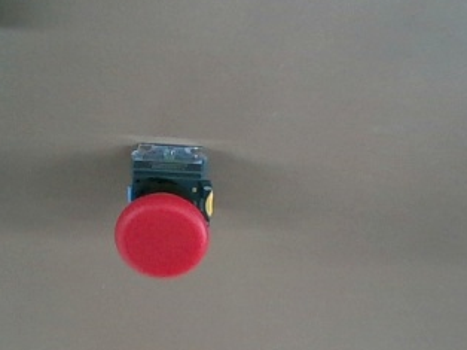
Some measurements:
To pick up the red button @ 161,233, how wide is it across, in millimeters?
about 39 mm

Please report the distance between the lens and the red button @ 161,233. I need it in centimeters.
about 24.3 cm

